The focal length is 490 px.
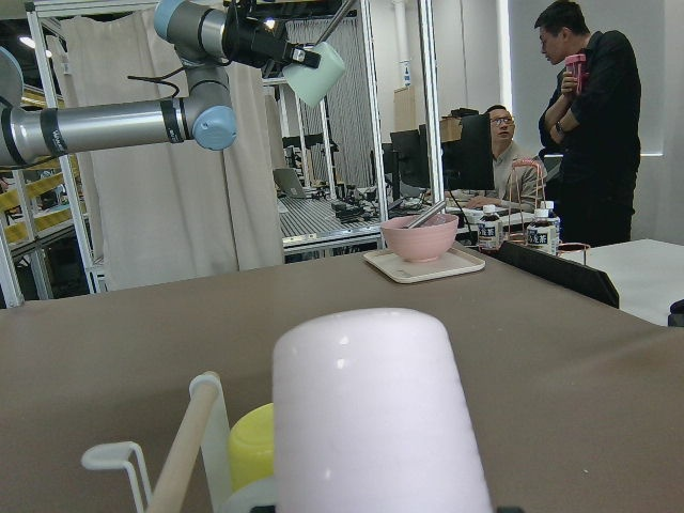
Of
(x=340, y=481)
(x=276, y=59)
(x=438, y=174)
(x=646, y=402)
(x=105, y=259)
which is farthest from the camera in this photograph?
(x=105, y=259)

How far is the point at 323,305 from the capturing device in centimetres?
99.4

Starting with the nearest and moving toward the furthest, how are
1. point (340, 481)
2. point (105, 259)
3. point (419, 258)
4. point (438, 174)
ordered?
point (340, 481) → point (419, 258) → point (438, 174) → point (105, 259)

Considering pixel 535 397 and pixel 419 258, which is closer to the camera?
pixel 535 397

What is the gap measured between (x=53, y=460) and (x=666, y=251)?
1554 mm

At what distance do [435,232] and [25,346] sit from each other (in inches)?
34.89

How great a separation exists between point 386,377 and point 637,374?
0.597 m

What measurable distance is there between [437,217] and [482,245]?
0.448ft

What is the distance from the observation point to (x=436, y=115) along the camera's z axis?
1396 mm

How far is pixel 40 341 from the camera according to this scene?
0.972 meters

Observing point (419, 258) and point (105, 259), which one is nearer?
point (419, 258)

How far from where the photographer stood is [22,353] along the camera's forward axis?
0.914 metres

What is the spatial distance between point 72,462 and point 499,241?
3.401 ft

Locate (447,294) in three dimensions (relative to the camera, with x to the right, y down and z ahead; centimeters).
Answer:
(20.3, 7.7, 96.5)

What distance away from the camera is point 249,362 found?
76.0 cm

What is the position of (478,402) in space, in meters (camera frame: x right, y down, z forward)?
(0.156, 0.171, 0.574)

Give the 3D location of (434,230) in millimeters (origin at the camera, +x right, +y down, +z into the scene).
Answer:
(214, -58, 1162)

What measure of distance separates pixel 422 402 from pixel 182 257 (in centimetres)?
187.8

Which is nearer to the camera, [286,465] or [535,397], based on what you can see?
[286,465]

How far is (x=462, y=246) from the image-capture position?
52.06 inches

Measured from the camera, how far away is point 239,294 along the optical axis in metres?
1.134

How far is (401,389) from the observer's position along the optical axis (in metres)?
0.115

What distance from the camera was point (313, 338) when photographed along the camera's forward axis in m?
0.125
